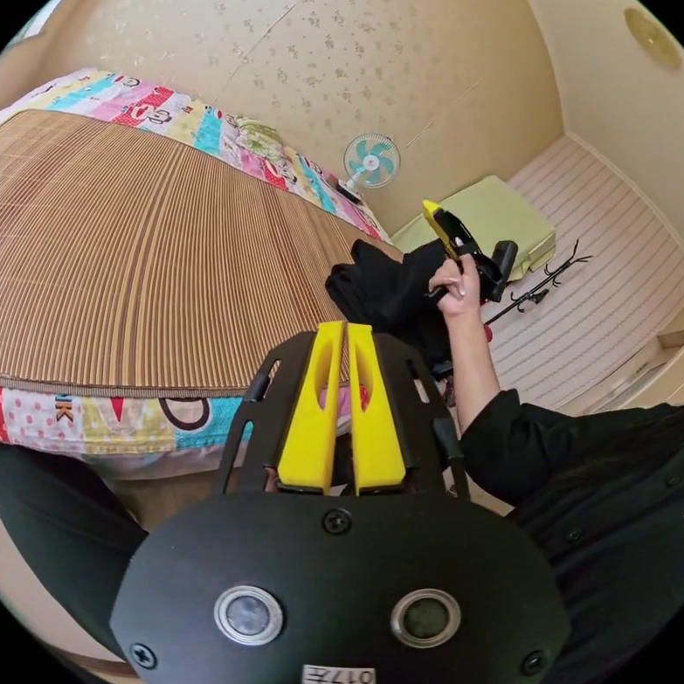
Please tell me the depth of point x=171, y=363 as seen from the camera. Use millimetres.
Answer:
About 325 millimetres.
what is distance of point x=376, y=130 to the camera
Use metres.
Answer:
About 1.502 metres.
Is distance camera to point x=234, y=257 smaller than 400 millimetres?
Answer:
No.
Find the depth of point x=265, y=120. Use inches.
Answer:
About 48.2 inches.
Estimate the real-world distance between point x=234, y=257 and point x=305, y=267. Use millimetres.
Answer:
About 238 millimetres.
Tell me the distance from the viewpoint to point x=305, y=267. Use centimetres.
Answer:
About 73.2 centimetres.
